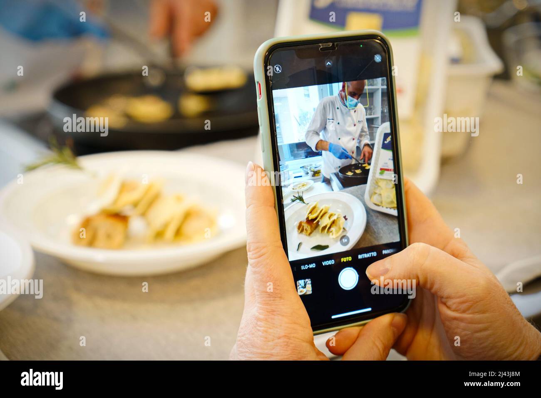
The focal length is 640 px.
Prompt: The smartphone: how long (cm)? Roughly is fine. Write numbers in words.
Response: sixteen centimetres

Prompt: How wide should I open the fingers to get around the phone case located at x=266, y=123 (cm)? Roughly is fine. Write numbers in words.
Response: seven centimetres

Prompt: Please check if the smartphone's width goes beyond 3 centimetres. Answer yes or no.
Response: yes

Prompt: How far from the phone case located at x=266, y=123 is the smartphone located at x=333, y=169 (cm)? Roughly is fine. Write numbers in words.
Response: five centimetres

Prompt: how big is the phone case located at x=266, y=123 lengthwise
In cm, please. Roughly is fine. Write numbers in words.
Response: sixteen centimetres

